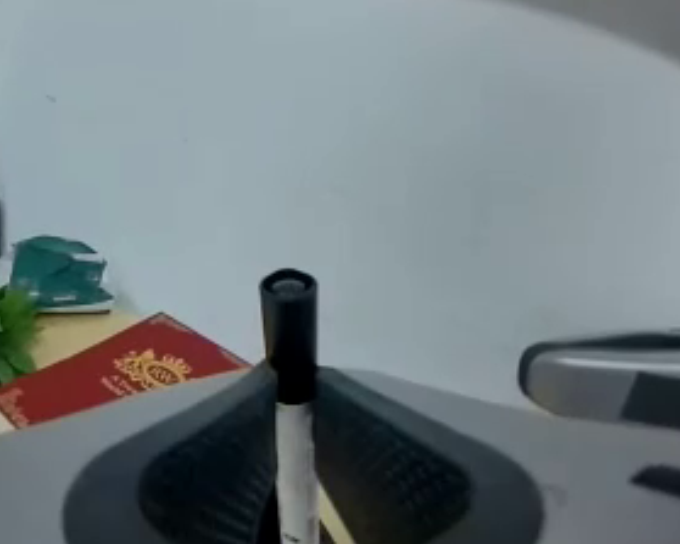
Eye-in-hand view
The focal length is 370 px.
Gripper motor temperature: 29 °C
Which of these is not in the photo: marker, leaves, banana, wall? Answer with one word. Banana
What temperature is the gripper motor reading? The gripper motor is reading 29 °C.
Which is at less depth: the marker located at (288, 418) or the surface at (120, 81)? The marker located at (288, 418).
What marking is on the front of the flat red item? It has a gold crest-like emblem with some gold lettering.
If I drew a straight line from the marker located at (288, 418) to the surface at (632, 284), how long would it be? 15.3 in.
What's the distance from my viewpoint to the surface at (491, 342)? 15.8 in.
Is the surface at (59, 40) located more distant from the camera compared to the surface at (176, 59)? Yep.
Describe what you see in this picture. A gripper with dark fingers holds an upright black and white marker, with a red item, a green crumpled packet and some green leaves to the left in front of a pale wall.
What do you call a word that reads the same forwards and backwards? A palindrome
